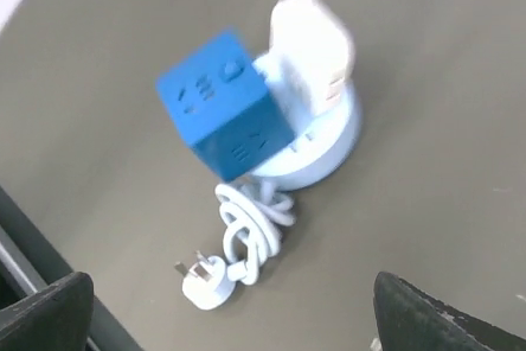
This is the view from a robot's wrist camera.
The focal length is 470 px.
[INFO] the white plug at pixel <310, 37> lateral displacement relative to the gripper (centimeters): right: 4.4
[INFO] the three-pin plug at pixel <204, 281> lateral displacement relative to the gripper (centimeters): left: 2.4
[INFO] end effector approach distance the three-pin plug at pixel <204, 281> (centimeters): 9.5
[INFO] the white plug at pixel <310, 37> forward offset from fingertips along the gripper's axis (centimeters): 18.0
